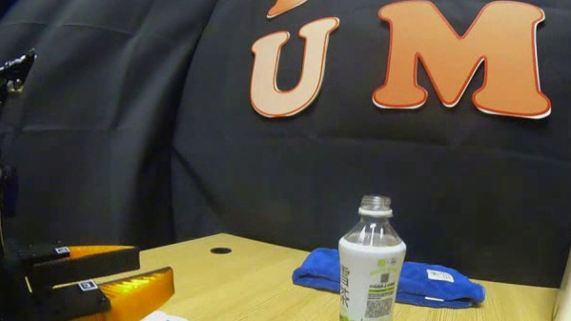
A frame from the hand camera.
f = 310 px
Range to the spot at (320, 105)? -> About 559 millimetres
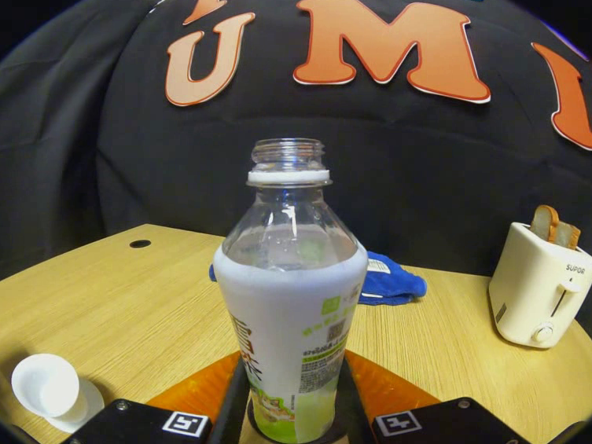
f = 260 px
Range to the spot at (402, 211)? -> About 332 millimetres
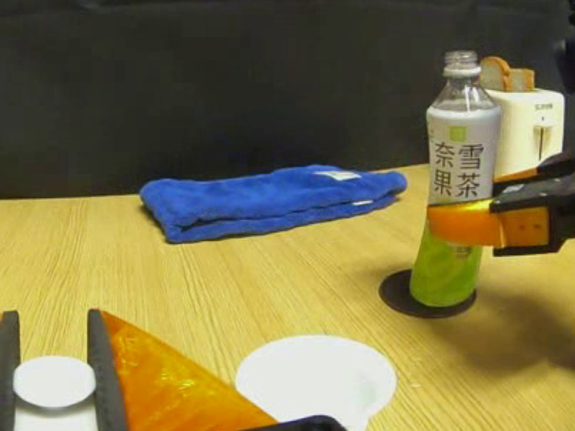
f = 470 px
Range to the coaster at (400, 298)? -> About 443 millimetres
